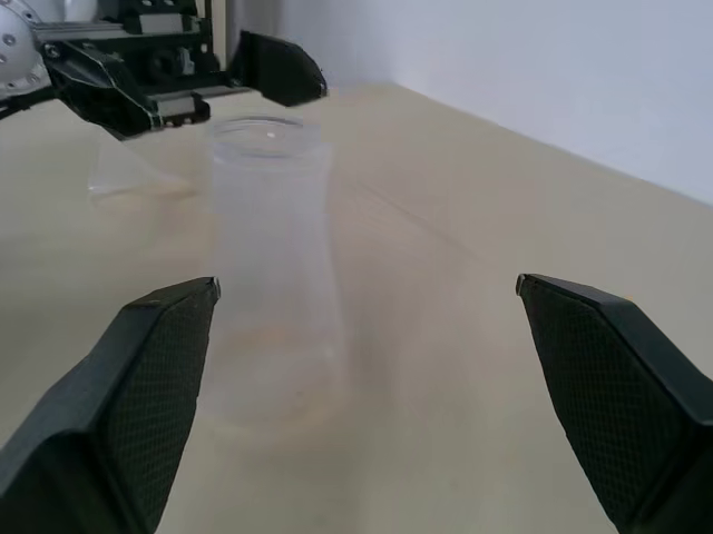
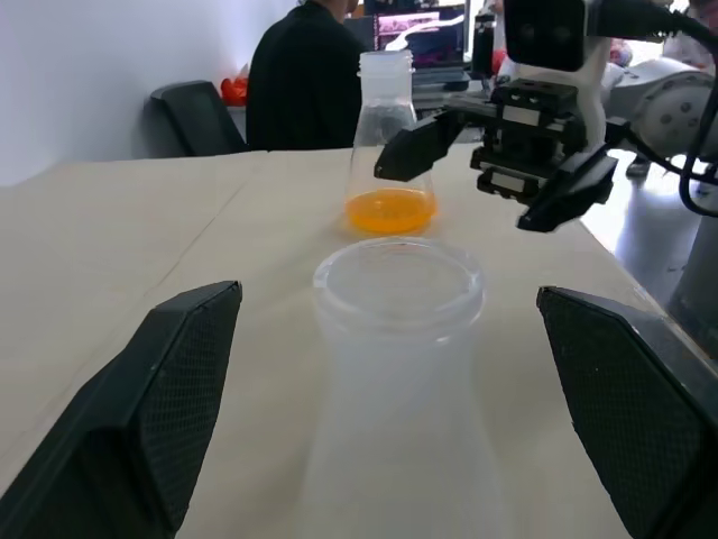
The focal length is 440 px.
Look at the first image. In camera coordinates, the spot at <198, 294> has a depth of 9.0 centimeters.
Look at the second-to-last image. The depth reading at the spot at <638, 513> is 6.4 centimeters.
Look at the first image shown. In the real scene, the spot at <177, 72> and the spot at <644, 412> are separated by 22.8 centimeters, point to point.
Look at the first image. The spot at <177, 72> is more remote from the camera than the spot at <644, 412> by 15.1 centimeters.
